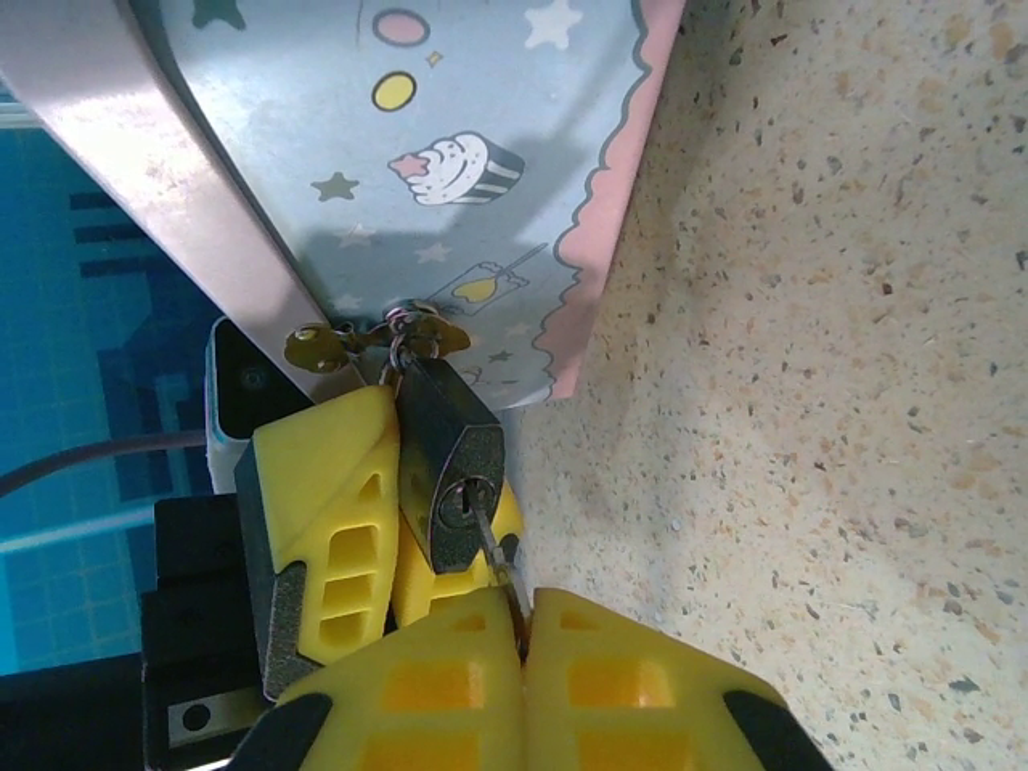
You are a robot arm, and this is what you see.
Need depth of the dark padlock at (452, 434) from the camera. 10.6 cm
